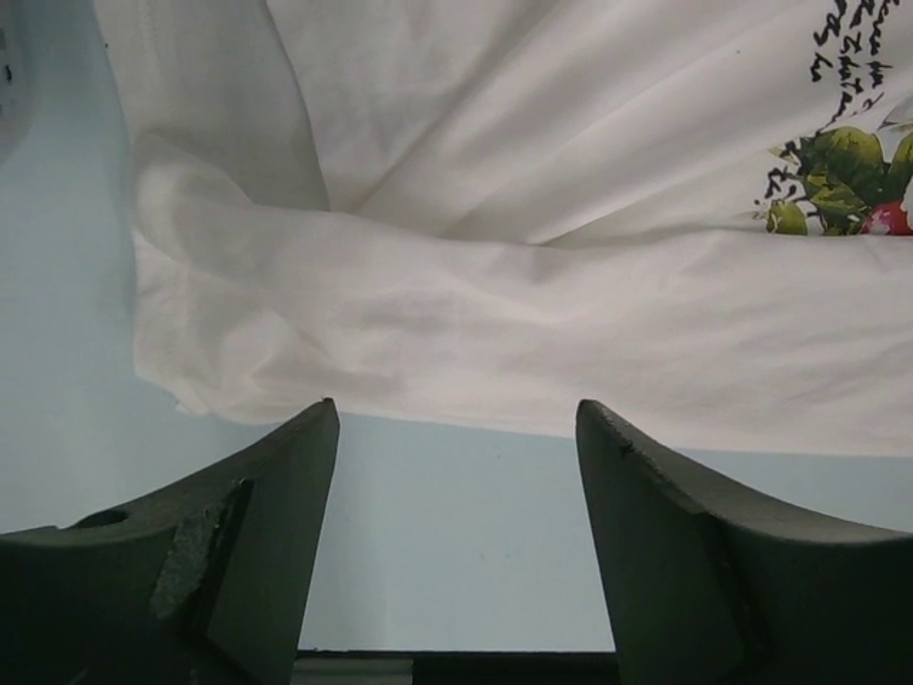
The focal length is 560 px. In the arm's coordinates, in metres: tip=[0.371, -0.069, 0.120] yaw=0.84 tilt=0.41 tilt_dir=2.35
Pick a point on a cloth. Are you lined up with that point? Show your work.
Cloth: at (498, 316)
Going straight down, the gripper lands at: (451, 298)
Gap right in the picture ≈ 0.019 m
Gap up in the picture ≈ -0.011 m
Picture right, in the arm's axes = (cos(yaw), sin(yaw)) = (cos(0.84), sin(0.84)) = (0.667, 0.745)
Picture up, in the arm's axes = (-sin(yaw), cos(yaw)) = (-0.745, 0.667)
Move = gap right × picture right + gap up × picture up = 0.019 × (0.667, 0.745) + (-0.011) × (-0.745, 0.667) = (0.021, 0.007) m
New position = tip + move = (0.371, -0.069) + (0.021, 0.007) = (0.392, -0.062) m
Distance to move = √(0.021² + 0.007²) = 0.022 m
Lined up (within 0.02 m)? 0.022 ≥ 0.02, so no
